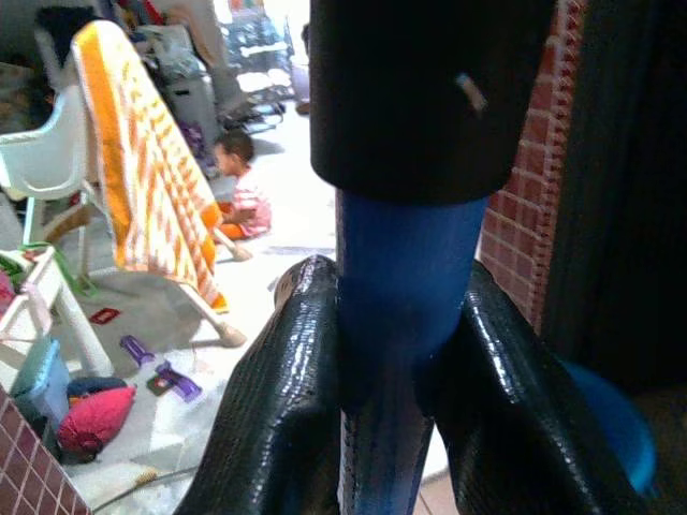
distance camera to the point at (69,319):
111.7 cm
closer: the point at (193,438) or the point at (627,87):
the point at (627,87)
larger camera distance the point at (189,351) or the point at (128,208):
the point at (189,351)
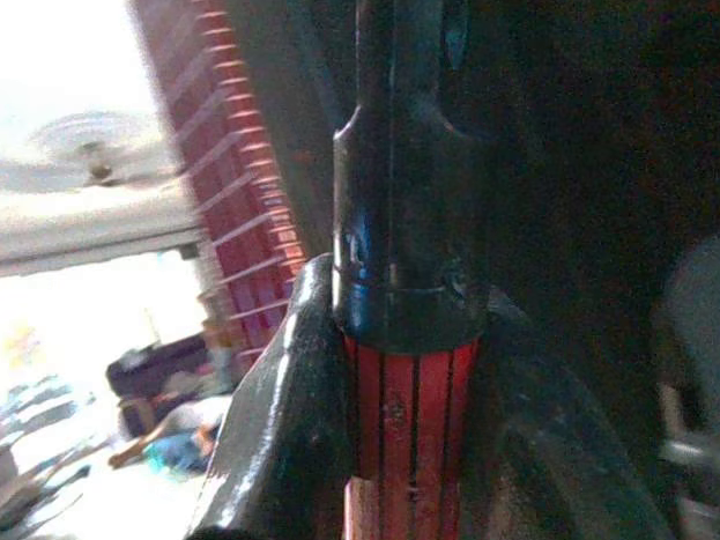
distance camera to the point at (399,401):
6.7 cm
